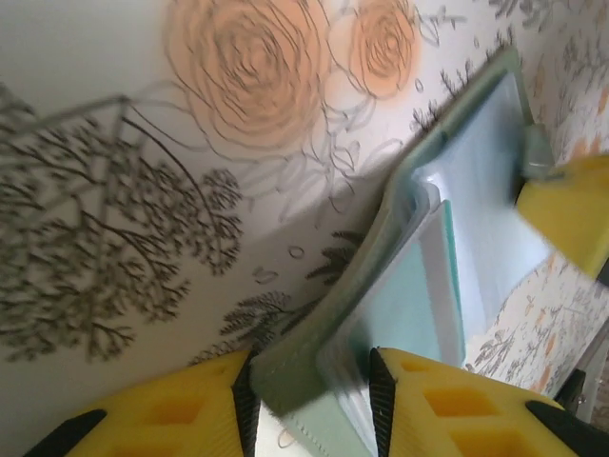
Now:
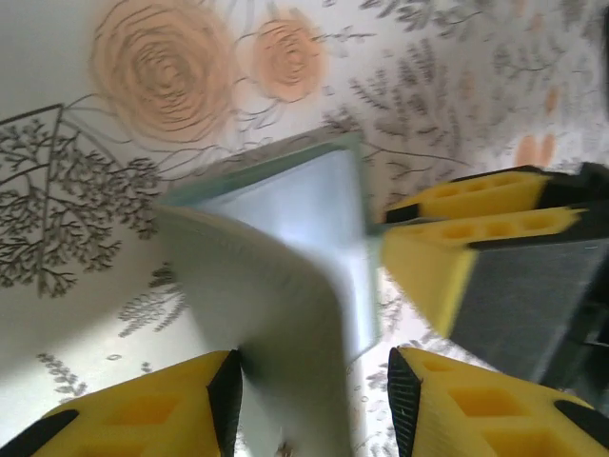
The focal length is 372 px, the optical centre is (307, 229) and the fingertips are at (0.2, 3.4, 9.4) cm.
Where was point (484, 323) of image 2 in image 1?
out of view
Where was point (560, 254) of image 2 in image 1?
out of view
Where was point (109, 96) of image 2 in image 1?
[185, 86]
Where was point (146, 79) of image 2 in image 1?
[229, 64]
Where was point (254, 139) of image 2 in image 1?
[343, 144]
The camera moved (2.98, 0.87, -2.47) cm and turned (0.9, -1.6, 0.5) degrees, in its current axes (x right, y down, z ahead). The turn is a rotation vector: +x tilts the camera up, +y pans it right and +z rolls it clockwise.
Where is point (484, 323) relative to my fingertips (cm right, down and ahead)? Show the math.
Match in image 1: out of view, so can't triangulate
Estimated depth ≈ 12.0 cm
Right of the camera = (x - centre x) * depth / focal length = (484 - 307) * 12.0 / 372 = 5.7 cm
Down from the camera = (y - centre y) * depth / focal length = (323 - 229) * 12.0 / 372 = 3.0 cm
From the fingertips = (right, down, depth) - fingertips = (5.7, 3.0, 12.0) - (0.2, 3.4, 9.4) = (5.5, -0.4, 2.6) cm
Would closing now pinch that exact spot? no
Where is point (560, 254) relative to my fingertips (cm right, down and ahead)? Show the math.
Match in image 1: out of view, so can't triangulate
Estimated depth ≈ 10.4 cm
Right of the camera = (x - centre x) * depth / focal length = (560 - 307) * 10.4 / 372 = 7.1 cm
Down from the camera = (y - centre y) * depth / focal length = (254 - 229) * 10.4 / 372 = 0.7 cm
From the fingertips = (right, down, depth) - fingertips = (7.1, 0.7, 10.4) - (0.2, 3.4, 9.4) = (6.9, -2.7, 1.0) cm
Would closing now pinch that exact spot? no
